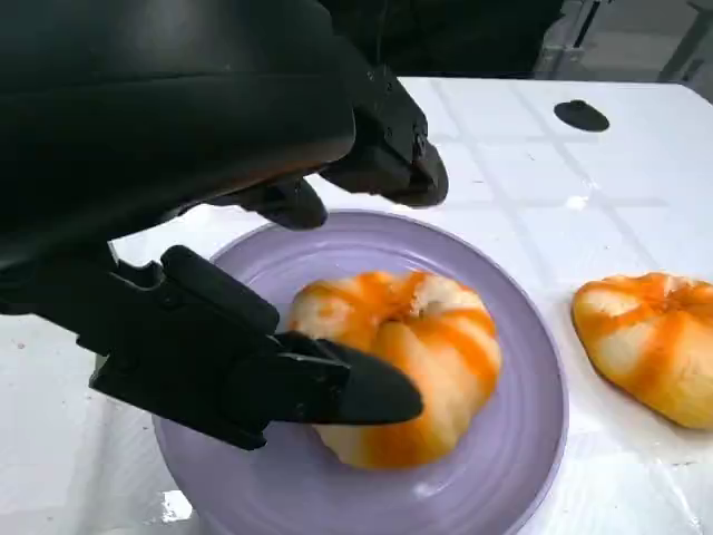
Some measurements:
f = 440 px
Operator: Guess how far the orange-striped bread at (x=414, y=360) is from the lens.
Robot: 0.18 meters
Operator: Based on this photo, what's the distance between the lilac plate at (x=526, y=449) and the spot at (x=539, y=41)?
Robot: 0.60 meters
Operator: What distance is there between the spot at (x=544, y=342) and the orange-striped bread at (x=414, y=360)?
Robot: 0.09 meters
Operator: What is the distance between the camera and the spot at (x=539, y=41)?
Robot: 0.61 meters
